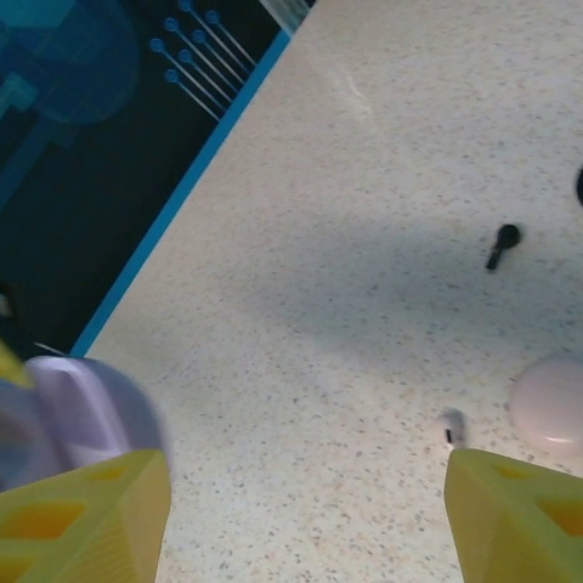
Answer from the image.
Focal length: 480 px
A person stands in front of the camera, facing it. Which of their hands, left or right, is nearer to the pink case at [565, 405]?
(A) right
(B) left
(B)
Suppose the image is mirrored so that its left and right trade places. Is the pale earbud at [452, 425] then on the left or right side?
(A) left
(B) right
(A)
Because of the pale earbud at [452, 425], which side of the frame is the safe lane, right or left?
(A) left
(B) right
(A)
